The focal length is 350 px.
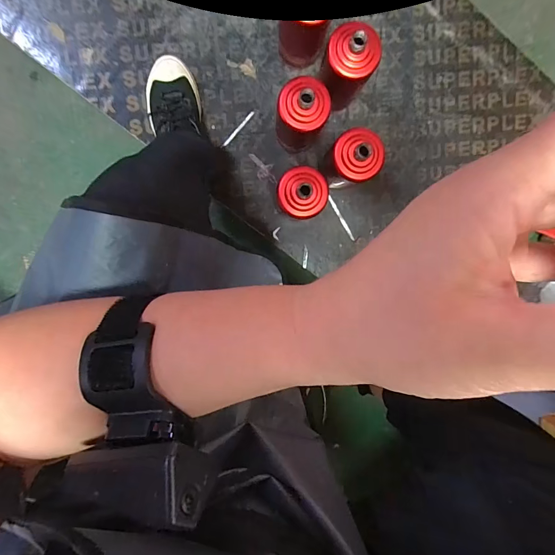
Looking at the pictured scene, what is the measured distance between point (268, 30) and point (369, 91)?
227mm

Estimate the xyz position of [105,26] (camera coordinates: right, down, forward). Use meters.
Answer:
(-0.326, -0.476, 0.663)

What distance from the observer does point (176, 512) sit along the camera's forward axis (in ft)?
0.451

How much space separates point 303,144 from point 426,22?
0.333 metres

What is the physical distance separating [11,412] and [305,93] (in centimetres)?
50.7

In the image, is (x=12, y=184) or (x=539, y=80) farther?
(x=12, y=184)

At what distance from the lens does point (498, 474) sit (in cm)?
32.0

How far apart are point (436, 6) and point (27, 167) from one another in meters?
0.911

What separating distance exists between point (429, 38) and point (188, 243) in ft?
2.318

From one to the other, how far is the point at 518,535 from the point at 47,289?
1.364 feet

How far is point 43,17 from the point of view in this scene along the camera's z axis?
2.135 ft

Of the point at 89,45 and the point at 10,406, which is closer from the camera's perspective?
the point at 10,406

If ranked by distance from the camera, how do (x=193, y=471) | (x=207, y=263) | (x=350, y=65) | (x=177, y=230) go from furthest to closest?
(x=350, y=65) > (x=207, y=263) > (x=177, y=230) > (x=193, y=471)

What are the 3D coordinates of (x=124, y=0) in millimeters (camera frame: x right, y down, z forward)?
(-288, -520, 657)

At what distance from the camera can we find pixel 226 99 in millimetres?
686

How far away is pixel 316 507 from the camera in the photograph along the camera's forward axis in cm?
29.7

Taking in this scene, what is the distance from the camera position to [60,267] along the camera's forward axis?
0.232 m

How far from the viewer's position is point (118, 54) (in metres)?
0.668

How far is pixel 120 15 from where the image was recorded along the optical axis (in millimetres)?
661

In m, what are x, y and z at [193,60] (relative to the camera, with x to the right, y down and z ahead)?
(-0.161, -0.416, 0.673)

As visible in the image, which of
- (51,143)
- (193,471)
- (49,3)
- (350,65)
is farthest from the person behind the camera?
(51,143)

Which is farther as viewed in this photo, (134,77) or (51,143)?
(51,143)

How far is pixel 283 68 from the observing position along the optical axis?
686 mm
